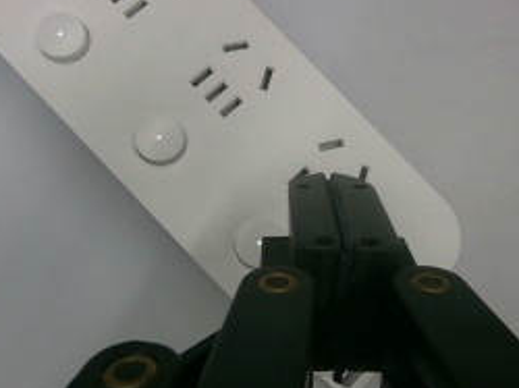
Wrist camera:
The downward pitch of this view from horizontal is 78°.
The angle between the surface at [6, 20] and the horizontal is 1°.
